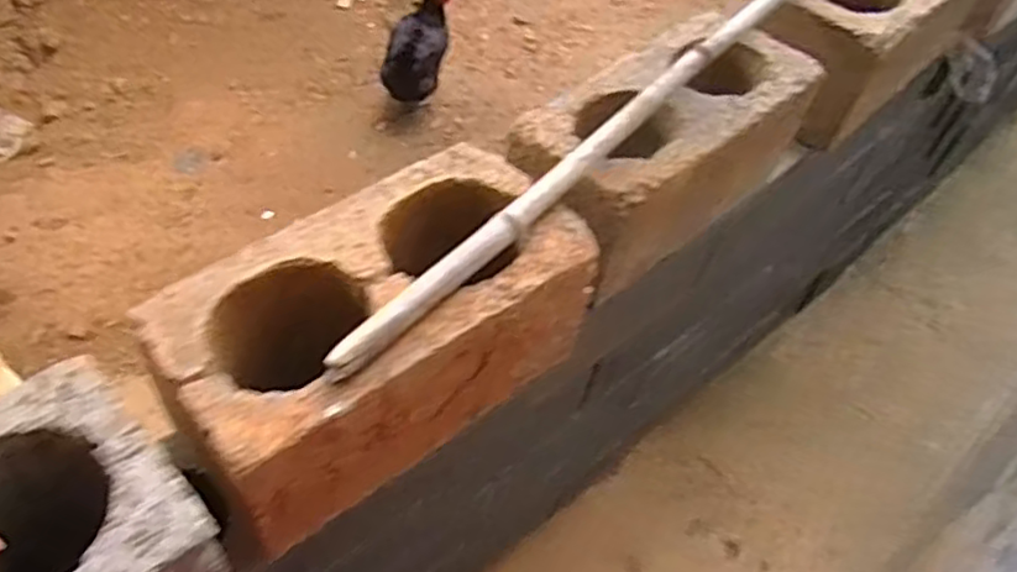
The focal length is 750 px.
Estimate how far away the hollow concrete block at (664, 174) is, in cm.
82.8
